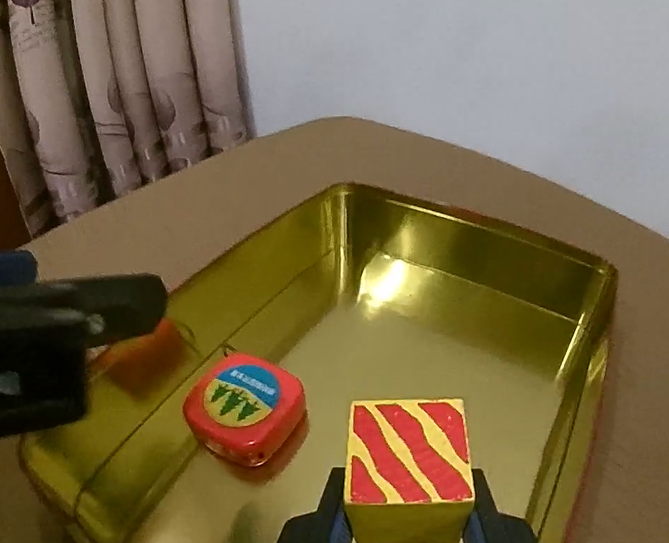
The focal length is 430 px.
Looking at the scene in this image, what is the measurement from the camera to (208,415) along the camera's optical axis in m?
0.170

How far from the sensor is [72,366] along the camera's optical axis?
0.067 meters

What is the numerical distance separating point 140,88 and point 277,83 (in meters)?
0.258

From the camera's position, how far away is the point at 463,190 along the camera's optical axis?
366mm

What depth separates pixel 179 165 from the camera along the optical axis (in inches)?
31.44

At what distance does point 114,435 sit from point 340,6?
0.550 m

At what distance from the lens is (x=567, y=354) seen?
8.00 inches

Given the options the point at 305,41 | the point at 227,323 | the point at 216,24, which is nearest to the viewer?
the point at 227,323

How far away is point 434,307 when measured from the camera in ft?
0.790

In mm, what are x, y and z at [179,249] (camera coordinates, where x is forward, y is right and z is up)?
(326, -122, 21)

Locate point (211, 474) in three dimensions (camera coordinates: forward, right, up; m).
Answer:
(0.171, -0.057, -0.086)

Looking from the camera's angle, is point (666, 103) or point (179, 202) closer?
point (666, 103)

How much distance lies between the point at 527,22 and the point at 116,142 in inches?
26.64

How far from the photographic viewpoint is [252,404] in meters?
0.173

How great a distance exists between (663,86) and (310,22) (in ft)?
1.559

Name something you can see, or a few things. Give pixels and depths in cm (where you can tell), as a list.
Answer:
- tin wall (582, 364)
- yellow cube (410, 463): 9.3 cm

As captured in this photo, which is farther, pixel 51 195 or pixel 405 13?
pixel 51 195

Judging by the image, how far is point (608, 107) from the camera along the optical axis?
302 mm
